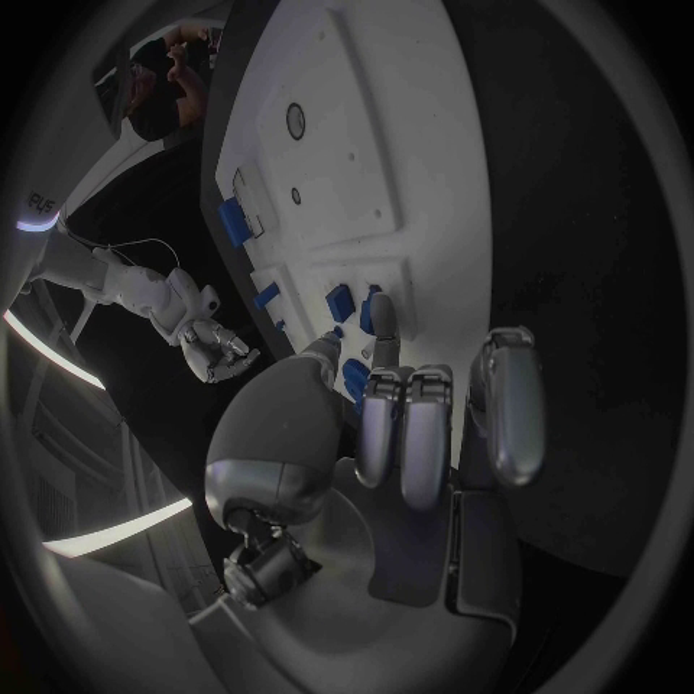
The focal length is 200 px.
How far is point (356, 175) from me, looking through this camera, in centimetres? That's 10.1 cm.
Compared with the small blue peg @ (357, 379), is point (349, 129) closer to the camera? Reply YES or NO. YES
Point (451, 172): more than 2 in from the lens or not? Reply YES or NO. YES
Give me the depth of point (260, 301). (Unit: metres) About 0.260 m.
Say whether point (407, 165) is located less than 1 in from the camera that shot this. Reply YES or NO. NO
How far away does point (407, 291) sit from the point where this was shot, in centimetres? Approximately 12.7 cm.
